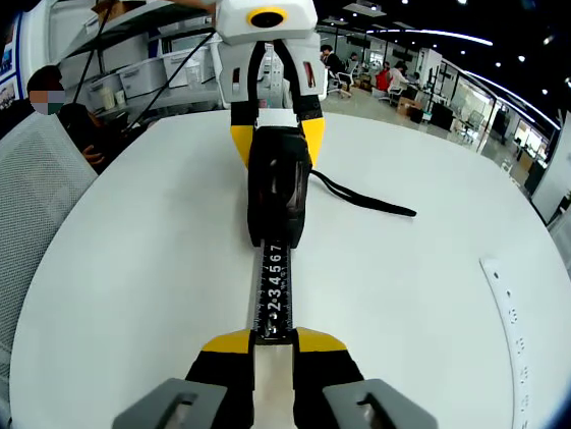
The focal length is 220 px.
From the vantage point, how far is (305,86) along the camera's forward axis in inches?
6.30

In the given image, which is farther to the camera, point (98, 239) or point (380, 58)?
point (380, 58)

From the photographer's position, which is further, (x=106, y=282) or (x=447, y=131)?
(x=447, y=131)

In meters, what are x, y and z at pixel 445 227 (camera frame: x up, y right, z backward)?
(-0.013, 0.206, -0.221)

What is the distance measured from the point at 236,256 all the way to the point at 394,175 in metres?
0.256

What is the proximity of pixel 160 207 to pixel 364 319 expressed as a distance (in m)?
0.233

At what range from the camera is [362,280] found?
0.165m

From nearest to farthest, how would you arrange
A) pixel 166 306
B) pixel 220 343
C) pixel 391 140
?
pixel 220 343, pixel 166 306, pixel 391 140

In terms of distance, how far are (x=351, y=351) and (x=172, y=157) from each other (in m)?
0.342

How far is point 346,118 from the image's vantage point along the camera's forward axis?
47.2cm

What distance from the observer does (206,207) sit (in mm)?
218

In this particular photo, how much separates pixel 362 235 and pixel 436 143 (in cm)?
48.9

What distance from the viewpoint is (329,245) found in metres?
0.191

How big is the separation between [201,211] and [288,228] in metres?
0.108

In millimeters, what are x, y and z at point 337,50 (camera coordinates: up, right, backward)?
(4106, 1327, -4107)

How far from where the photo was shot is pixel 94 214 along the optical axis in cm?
20.1

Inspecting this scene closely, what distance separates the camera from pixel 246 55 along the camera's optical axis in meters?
0.148

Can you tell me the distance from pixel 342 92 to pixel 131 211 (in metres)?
4.424

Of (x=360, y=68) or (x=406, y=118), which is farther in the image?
(x=360, y=68)

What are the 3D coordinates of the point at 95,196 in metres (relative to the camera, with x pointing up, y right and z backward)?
(0.034, -0.284, -0.228)

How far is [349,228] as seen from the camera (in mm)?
208

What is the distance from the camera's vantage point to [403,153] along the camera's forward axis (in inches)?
14.28

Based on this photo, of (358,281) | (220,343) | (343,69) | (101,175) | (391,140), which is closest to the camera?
(220,343)
